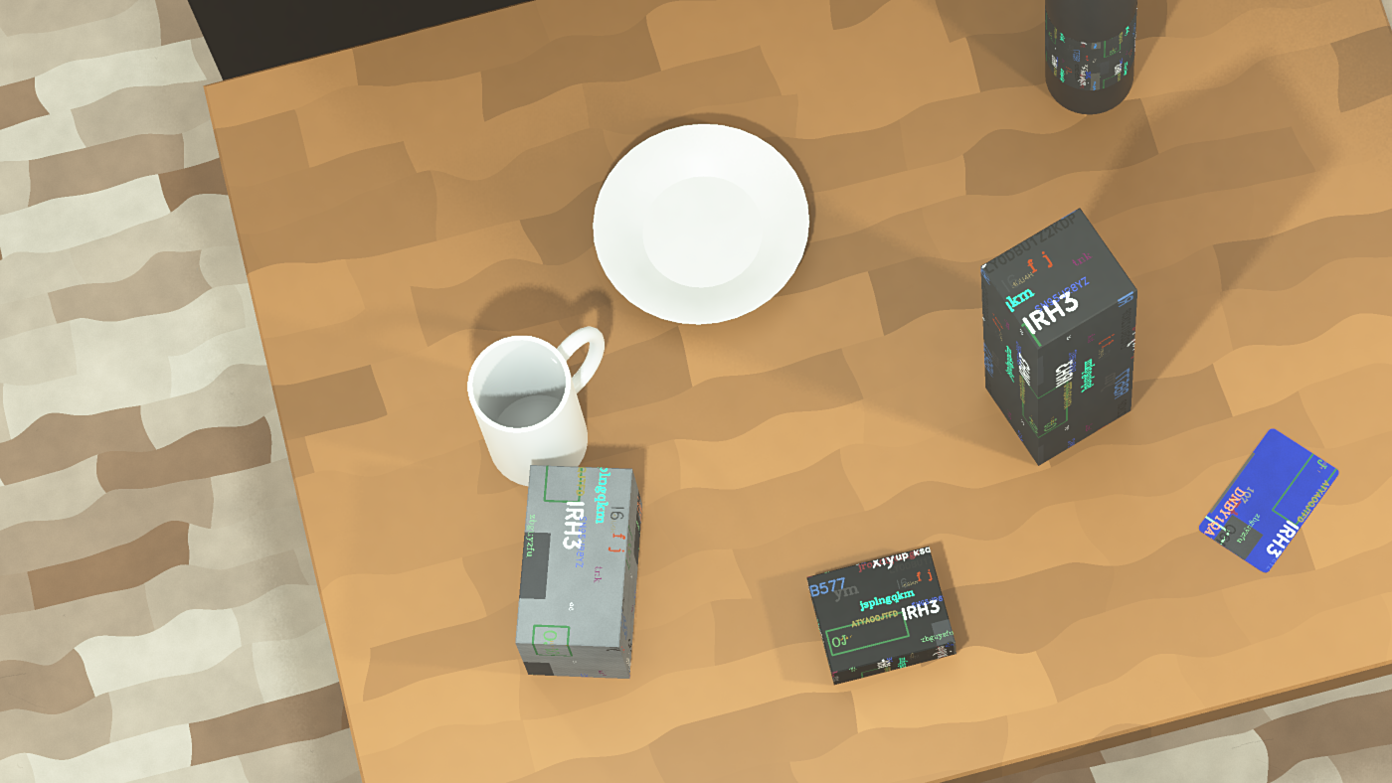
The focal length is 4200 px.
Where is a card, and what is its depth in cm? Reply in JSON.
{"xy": [1269, 500], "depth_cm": 273.0}
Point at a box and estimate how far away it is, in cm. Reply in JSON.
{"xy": [881, 615], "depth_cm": 269.7}
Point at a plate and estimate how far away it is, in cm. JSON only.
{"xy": [701, 224], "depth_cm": 282.5}
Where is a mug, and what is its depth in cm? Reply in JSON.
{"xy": [533, 401], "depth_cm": 279.1}
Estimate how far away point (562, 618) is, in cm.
266.4
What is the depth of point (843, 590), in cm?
270.4
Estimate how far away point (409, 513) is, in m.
2.77
